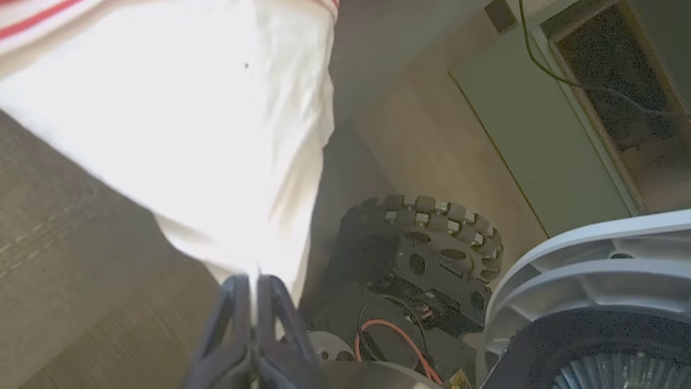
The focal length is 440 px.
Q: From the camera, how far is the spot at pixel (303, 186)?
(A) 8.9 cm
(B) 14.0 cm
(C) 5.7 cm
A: (B)
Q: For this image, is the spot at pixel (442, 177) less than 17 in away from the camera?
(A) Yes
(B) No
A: (B)
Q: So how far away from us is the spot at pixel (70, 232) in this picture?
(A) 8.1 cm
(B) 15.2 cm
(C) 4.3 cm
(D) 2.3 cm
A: (B)
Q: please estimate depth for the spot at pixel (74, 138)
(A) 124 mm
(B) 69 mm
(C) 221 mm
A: (A)
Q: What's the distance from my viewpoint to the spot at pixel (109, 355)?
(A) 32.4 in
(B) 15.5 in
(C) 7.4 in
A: (B)
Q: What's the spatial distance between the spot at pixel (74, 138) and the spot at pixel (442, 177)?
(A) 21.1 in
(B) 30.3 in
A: (B)
